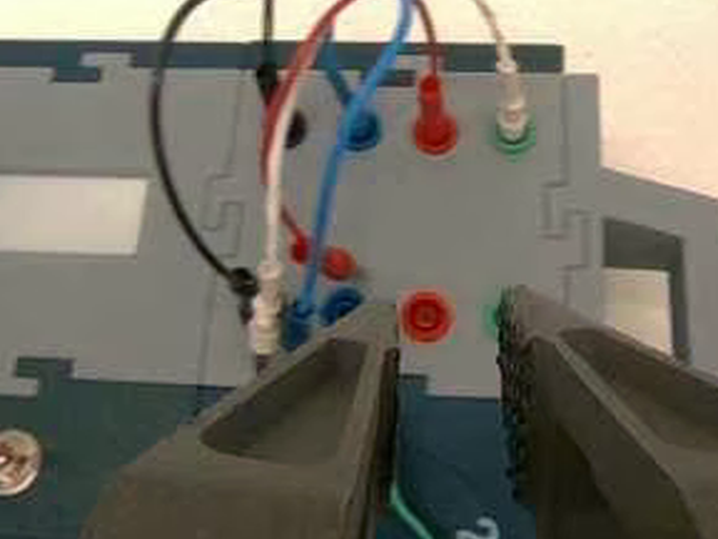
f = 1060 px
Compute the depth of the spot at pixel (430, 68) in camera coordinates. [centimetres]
about 31.8 cm
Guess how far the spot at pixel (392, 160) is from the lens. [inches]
about 12.3 in
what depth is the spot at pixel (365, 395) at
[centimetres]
about 10.3 cm
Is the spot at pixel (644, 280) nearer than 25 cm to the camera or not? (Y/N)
N
